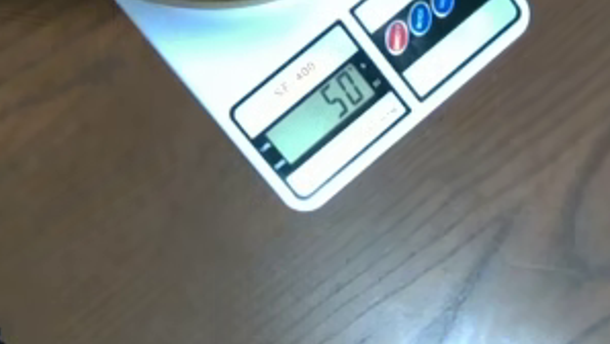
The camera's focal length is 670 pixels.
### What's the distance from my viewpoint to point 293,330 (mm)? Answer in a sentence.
Relative to the camera, point 293,330 sits at a depth of 326 millimetres.

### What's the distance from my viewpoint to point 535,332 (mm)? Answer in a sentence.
Relative to the camera, point 535,332 sits at a depth of 334 millimetres.

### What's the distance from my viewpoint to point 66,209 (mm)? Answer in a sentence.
Relative to the camera, point 66,209 sits at a depth of 317 millimetres.

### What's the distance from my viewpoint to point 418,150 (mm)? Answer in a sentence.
Relative to the camera, point 418,150 sits at a depth of 328 millimetres.

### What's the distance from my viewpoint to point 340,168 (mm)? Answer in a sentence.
Relative to the camera, point 340,168 sits at a depth of 311 millimetres.

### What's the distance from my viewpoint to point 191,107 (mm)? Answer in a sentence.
Relative to the camera, point 191,107 sits at a depth of 320 millimetres.

